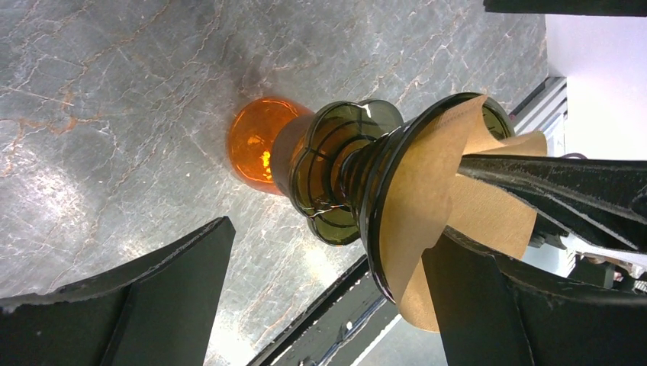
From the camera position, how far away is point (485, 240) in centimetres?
15.8

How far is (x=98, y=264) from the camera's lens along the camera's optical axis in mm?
261

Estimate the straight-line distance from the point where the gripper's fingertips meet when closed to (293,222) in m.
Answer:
0.212

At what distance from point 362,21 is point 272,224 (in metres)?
0.230

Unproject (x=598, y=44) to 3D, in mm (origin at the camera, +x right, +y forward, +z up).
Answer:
(445, 538, 230)

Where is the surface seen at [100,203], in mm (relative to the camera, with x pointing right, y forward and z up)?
(-176, 252, -16)

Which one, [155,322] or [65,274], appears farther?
[65,274]

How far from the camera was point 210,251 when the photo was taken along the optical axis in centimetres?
12.2

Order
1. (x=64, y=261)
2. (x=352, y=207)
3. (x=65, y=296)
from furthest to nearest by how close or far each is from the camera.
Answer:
(x=64, y=261) → (x=352, y=207) → (x=65, y=296)

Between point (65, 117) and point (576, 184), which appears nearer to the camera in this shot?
point (576, 184)

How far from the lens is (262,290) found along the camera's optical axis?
356 millimetres

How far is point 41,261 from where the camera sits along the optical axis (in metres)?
0.240

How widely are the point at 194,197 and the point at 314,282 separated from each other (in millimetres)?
182

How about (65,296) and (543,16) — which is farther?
(543,16)

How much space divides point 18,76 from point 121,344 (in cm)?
23.1

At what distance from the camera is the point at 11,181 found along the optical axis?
0.220 metres

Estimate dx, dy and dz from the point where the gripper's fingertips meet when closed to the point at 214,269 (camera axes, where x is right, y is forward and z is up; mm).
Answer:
(-42, -25, -14)

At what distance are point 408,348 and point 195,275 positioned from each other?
53.3cm

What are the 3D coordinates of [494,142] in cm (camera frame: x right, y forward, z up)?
(7.2, 14.3, 1.8)

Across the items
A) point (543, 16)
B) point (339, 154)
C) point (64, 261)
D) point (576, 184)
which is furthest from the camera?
point (543, 16)

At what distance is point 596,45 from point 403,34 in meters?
0.397

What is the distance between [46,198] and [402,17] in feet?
1.218

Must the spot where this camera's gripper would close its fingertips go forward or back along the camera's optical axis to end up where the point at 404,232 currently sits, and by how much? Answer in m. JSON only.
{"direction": "back", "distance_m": 0.031}

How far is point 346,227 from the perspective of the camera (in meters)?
0.205

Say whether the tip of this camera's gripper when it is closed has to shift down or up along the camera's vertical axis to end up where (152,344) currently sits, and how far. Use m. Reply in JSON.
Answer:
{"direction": "down", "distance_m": 0.022}

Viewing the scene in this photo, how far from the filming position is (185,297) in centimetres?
10.0

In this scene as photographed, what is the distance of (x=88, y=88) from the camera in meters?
0.230
